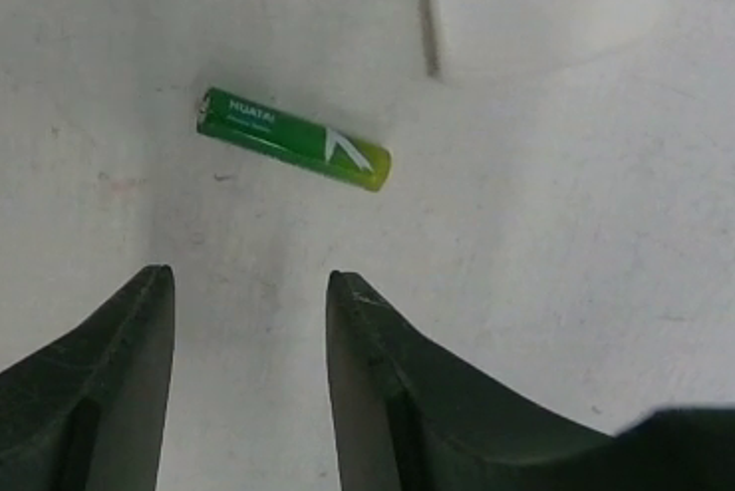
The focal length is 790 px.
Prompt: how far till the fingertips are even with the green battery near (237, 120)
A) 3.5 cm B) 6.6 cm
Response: A)

